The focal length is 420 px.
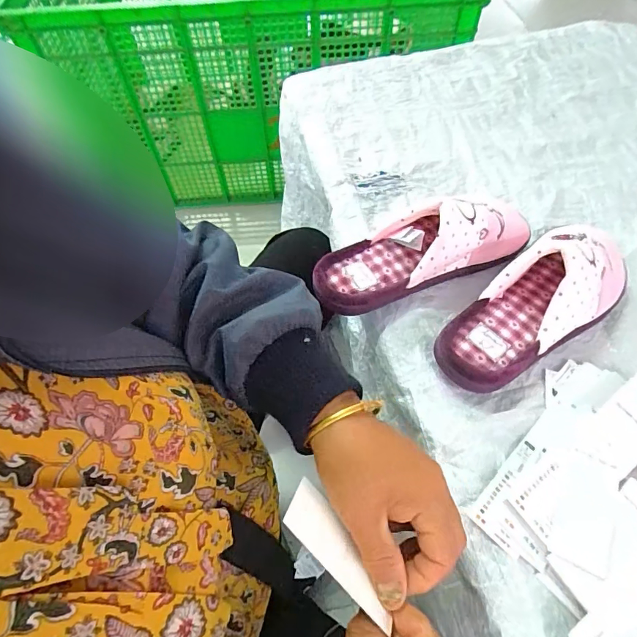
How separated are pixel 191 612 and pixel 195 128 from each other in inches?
42.31

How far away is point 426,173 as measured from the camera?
558 mm

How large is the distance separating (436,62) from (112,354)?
2.355 feet

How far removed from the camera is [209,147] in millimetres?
1099

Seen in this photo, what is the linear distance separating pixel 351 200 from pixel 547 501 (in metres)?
0.378

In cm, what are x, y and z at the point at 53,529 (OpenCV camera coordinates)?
(-10.5, 8.3, 16.7)

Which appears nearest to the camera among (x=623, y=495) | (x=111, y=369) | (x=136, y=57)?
(x=111, y=369)

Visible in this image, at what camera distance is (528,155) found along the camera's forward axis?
57.5 centimetres

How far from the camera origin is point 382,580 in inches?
10.38

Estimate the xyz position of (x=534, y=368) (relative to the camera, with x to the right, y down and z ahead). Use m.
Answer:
(0.207, 0.048, 0.406)

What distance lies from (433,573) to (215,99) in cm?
105.8

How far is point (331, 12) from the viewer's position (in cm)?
86.6

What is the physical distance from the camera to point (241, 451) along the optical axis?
1.144 ft

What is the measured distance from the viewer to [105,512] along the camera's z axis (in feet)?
0.628

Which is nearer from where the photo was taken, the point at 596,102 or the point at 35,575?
the point at 35,575

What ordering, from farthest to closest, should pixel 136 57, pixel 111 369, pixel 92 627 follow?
pixel 136 57
pixel 111 369
pixel 92 627

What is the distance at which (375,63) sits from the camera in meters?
0.701

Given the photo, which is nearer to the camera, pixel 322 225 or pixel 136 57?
pixel 322 225

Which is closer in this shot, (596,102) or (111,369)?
(111,369)

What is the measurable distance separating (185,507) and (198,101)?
1.006 m

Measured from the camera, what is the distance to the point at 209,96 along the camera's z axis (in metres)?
1.003

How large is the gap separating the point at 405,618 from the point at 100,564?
181 millimetres

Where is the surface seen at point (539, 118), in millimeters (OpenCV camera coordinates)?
(327, -295, 626)
